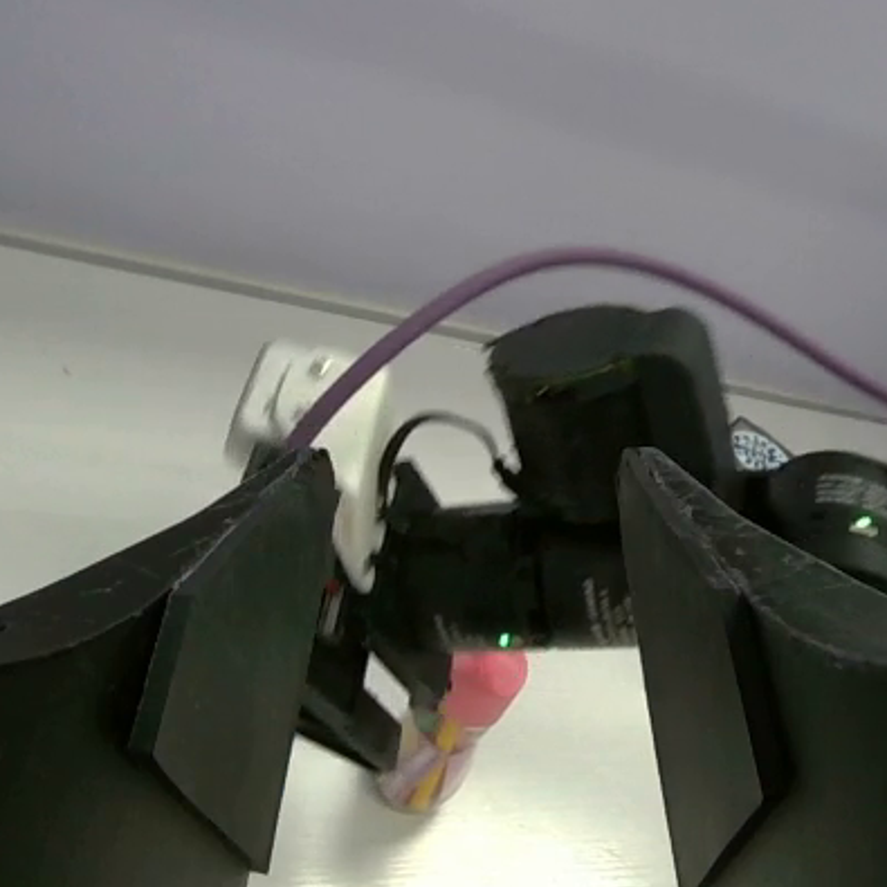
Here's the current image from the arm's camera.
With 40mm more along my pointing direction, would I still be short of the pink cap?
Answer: Yes.
